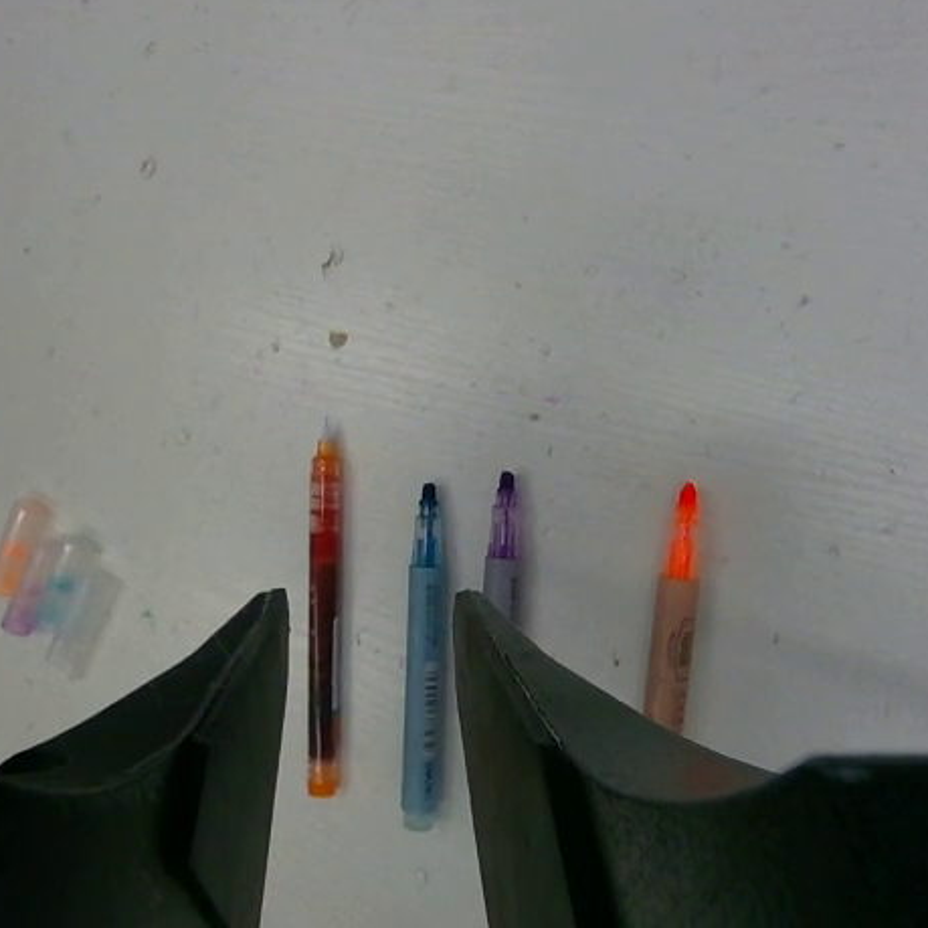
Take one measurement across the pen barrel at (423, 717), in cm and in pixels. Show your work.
True span ≈ 8.2 cm
Edge pixels: (420, 827), (429, 569)
Span in pixels = sqrt((429 - 420)^2 + (827 - 569)^2) = 258 px
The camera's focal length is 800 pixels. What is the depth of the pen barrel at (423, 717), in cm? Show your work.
Depth = focal length * true span / span in pixels = 800 * 8.2 / 258 = 25.4 cm
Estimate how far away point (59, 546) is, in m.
0.311
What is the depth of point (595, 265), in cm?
23.3
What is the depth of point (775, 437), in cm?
21.2
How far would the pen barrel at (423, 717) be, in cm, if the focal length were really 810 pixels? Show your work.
Depth = focal length * true span / span in pixels = 810 * 8.2 / 258 = 25.7 cm
